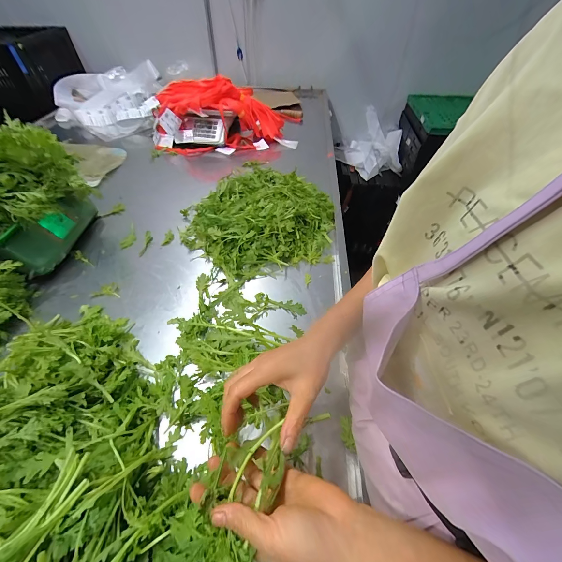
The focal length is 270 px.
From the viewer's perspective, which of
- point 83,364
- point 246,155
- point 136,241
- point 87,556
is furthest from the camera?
point 246,155

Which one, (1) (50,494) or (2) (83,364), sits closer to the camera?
(1) (50,494)

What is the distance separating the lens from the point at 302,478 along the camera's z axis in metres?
0.259

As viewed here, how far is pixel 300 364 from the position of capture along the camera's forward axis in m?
0.282

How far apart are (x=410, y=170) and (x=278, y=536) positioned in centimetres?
135.7

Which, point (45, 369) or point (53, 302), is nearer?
point (45, 369)

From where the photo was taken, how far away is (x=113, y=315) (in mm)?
490

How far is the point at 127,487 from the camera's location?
297 millimetres

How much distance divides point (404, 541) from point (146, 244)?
0.620 meters

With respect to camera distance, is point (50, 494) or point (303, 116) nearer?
point (50, 494)

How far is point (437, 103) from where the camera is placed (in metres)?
1.219

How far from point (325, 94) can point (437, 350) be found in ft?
4.684

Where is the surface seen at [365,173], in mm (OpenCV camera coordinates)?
(389, -493, 1241)

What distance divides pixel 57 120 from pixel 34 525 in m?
1.163

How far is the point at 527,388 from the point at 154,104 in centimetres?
107.7

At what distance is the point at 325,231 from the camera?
2.108 feet

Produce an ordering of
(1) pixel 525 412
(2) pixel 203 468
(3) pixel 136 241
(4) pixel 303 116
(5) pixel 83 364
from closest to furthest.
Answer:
(1) pixel 525 412 → (2) pixel 203 468 → (5) pixel 83 364 → (3) pixel 136 241 → (4) pixel 303 116

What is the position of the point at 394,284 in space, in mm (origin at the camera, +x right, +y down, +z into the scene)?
(101, 3, 241)

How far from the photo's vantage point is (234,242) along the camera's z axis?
576 millimetres

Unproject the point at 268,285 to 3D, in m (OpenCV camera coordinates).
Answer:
(-0.026, 0.008, 0.554)

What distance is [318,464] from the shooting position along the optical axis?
0.361m

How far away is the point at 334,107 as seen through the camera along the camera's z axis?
1.336 metres
